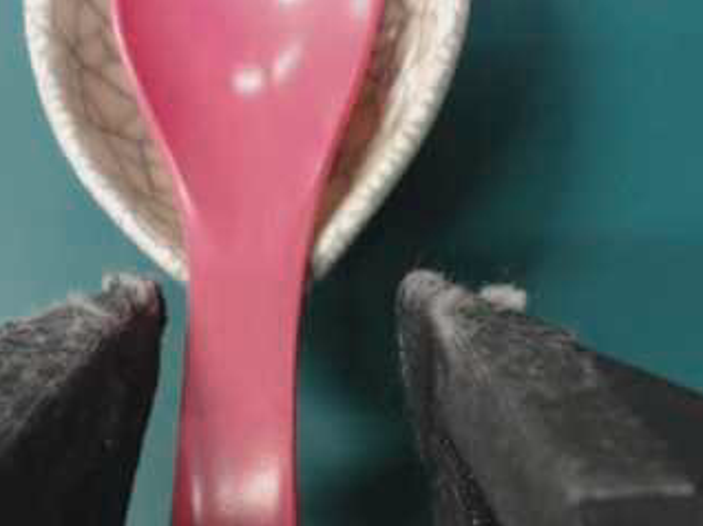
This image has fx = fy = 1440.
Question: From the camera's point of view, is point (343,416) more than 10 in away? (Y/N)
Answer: N

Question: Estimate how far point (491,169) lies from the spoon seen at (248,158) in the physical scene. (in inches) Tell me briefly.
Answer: Looks like 1.6 in.

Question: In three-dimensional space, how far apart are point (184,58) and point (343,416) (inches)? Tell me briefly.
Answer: Approximately 2.1 in.

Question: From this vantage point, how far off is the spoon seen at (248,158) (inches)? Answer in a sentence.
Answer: The spoon seen at (248,158) sits about 7.3 in away.

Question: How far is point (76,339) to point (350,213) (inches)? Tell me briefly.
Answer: Around 2.1 in, point to point.

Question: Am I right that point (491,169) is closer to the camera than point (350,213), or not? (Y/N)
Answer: N

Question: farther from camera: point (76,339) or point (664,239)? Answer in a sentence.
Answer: Point (664,239) is deeper.

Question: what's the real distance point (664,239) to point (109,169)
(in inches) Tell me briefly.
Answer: Close to 3.0 in.

